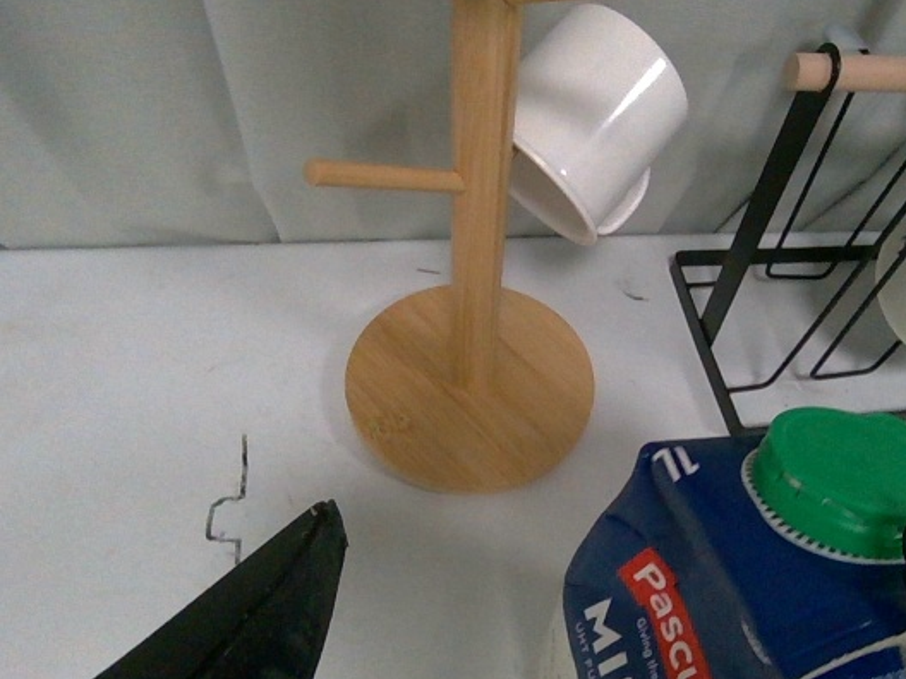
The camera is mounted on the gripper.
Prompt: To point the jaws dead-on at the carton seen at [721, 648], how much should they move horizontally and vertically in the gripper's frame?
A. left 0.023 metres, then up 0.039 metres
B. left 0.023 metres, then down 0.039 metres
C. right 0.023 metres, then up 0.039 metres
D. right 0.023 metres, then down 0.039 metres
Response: D.

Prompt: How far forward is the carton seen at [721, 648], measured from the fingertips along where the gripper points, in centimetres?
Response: 0.6 centimetres.

